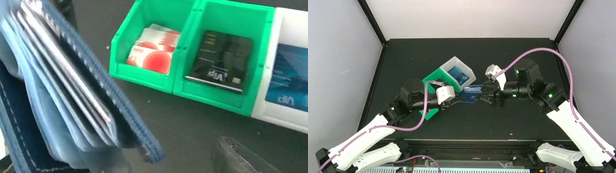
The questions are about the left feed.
> For the fingers to point straight at the holder located at 45,92, how much horizontal and vertical travel is needed?
Go 2.5 cm left and 3.0 cm up.
